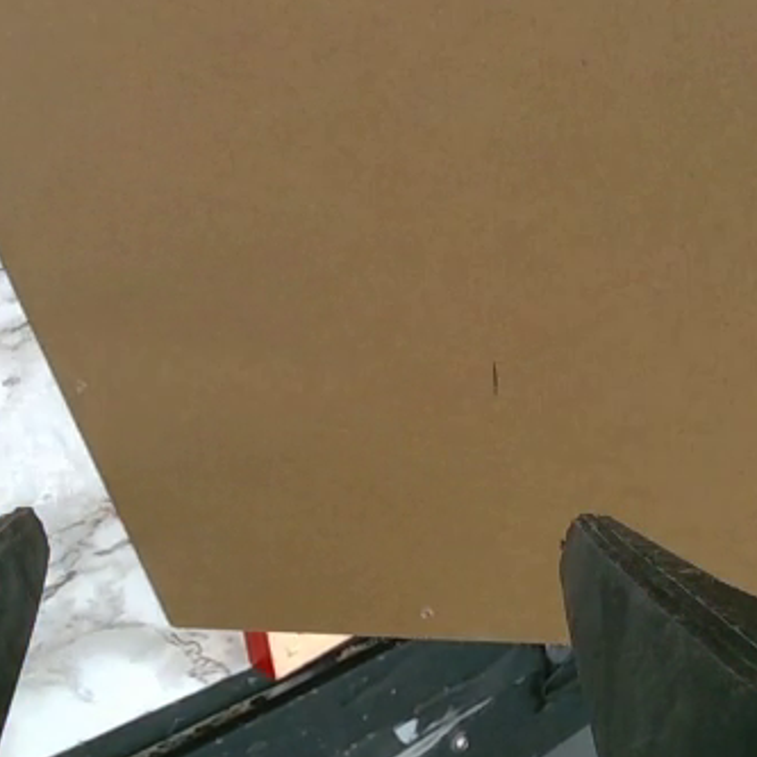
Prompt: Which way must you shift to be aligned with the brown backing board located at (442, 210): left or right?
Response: right

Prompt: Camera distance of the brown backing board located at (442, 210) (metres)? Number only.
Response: 0.24

